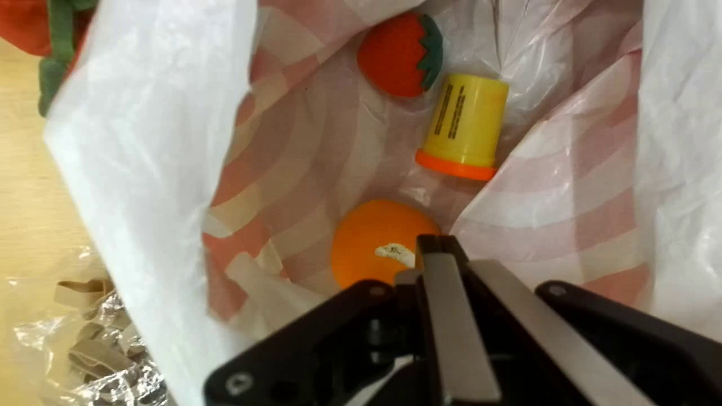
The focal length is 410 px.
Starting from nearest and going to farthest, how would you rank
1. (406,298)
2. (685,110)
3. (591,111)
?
(406,298) < (685,110) < (591,111)

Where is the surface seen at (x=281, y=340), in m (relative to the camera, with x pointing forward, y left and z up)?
(0.096, 0.019, -0.031)

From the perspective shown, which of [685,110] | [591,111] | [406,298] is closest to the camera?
[406,298]

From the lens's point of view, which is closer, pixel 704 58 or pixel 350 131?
pixel 704 58

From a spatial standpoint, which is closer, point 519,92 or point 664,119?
point 664,119

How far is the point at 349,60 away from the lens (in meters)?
0.26

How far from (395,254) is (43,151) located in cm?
26.8

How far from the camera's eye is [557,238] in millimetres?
268

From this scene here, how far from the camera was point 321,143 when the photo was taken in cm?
28.6

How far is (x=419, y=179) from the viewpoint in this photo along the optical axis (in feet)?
0.95

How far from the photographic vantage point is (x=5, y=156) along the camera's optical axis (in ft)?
1.01

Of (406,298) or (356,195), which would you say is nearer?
(406,298)

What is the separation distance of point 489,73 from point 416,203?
0.10 m

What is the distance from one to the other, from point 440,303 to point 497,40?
0.20 m

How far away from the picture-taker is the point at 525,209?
0.874 feet

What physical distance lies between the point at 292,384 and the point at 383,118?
0.22 meters

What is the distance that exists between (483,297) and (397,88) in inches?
6.58

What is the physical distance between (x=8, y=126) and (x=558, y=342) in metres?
0.37

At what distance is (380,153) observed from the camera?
28.5 cm

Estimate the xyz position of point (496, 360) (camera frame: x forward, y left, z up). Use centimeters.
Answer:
(9.6, -3.1, -3.6)

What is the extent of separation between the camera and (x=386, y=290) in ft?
0.39

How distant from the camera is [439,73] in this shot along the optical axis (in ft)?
0.86

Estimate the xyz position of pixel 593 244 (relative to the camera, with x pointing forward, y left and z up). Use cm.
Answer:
(26.3, -14.6, -2.5)
